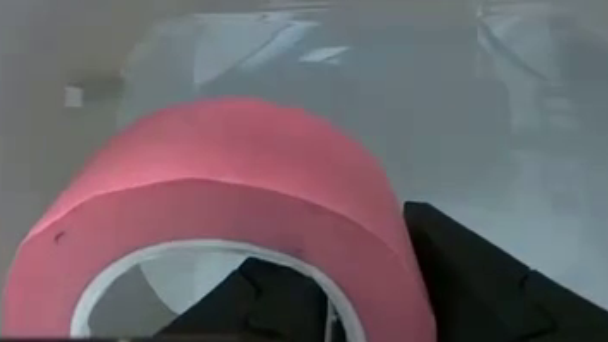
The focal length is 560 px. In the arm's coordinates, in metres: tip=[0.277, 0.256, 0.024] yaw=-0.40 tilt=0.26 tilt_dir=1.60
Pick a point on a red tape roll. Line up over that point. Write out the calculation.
Red tape roll: pixel (220, 193)
Spot straight below the gripper: (359, 217)
Offset right in the image ≈ -0.017 m
Offset up in the image ≈ 0.015 m
Image right, in the arm's axes = (cos(yaw), sin(yaw)) = (cos(-0.40), sin(-0.40)) = (0.921, -0.389)
Image up, in the arm's axes = (-sin(yaw), cos(yaw)) = (0.389, 0.921)
Move = offset right × image right + offset up × image up = -0.017 × (0.921, -0.389) + 0.015 × (0.389, 0.921) = (-0.010, 0.020) m
New position = tip + move = (0.277, 0.256) + (-0.010, 0.020) = (0.267, 0.276) m
Distance to move = √((-0.010)² + 0.020²) = 0.022 m
Lined up to begin with (within 0.02 m)? 0.022 ≥ 0.02, so no
